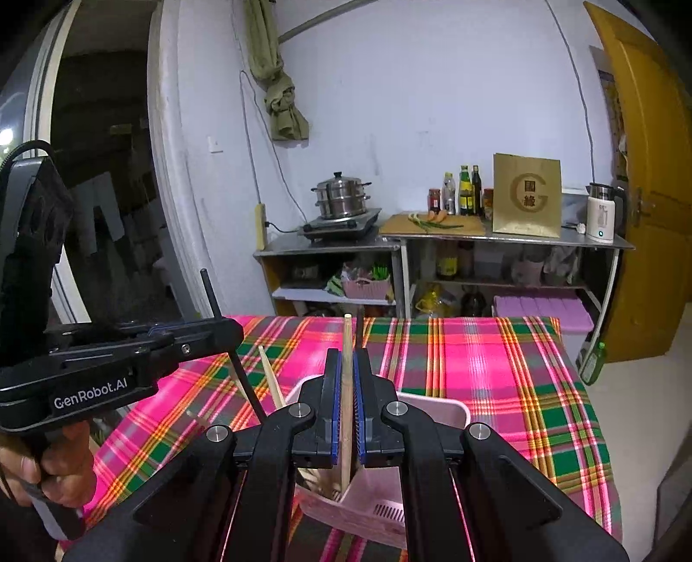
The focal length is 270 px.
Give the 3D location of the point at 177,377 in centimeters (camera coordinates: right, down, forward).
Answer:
(-34.6, 18.2, 45.3)

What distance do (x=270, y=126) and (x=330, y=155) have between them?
1.336 feet

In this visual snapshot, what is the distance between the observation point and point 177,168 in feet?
2.918

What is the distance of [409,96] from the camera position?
111.4 centimetres

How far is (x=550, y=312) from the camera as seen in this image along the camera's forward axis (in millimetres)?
997

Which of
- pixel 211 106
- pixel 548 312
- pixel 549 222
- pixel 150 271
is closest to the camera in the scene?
pixel 549 222

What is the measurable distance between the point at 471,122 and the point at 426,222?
657 millimetres

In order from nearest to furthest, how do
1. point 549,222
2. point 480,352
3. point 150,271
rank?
point 480,352, point 549,222, point 150,271

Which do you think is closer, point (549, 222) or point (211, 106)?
point (549, 222)

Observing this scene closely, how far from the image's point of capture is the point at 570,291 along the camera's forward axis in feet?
3.498

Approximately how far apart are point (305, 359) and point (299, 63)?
66.52 inches

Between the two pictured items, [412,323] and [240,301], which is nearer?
[412,323]

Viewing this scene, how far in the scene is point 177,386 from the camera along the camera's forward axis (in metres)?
0.430

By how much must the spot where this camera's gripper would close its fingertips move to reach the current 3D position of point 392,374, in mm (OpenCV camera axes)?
(76, 98, 277)

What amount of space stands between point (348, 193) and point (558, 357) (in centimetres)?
108.8

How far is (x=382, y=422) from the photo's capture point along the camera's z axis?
0.243 ft

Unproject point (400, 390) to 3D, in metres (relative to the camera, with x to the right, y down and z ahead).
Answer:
(0.083, 0.149, 0.371)

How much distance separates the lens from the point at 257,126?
1200 millimetres

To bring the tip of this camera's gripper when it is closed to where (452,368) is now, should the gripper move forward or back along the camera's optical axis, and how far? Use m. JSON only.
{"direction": "forward", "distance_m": 0.260}

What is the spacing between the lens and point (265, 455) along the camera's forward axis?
0.191 ft

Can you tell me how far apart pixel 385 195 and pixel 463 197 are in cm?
44.0

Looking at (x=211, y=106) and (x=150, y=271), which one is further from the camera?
(x=150, y=271)

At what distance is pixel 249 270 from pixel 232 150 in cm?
62.4

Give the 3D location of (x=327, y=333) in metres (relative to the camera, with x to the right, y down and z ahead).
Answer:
(-0.034, 0.088, 0.537)

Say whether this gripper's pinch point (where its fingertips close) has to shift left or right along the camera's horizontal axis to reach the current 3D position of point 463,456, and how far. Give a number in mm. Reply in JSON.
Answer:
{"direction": "right", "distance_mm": 34}

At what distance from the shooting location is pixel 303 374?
0.435 metres

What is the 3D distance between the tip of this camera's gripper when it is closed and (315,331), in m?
0.425
